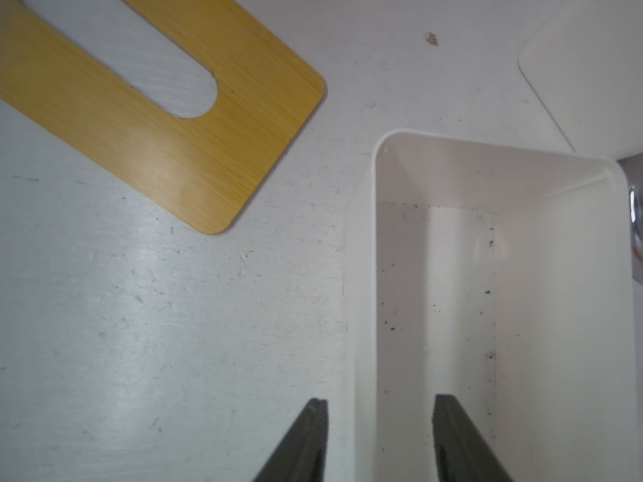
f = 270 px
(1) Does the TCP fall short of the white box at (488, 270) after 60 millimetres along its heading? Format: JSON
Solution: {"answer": true}
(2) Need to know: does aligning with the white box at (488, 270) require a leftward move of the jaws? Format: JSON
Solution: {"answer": false}
